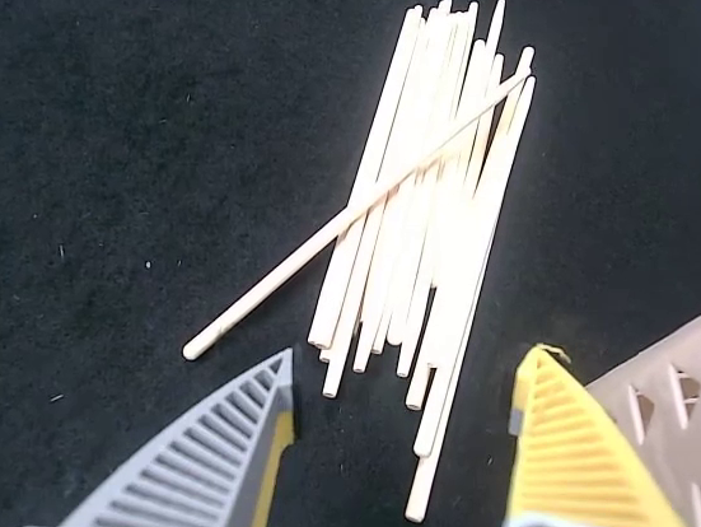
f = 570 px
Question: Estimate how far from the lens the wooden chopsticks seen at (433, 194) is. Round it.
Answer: Roughly 24 cm

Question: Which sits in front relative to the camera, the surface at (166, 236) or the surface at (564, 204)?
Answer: The surface at (166, 236)

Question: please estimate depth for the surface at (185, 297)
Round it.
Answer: Roughly 20 cm

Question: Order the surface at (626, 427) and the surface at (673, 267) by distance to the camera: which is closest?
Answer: The surface at (626, 427)

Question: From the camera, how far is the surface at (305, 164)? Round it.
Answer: Roughly 24 cm

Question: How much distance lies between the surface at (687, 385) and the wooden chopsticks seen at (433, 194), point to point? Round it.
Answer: Roughly 12 cm

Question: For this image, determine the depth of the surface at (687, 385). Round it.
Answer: Roughly 14 cm

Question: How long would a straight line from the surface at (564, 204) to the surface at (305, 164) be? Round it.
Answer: Roughly 12 cm

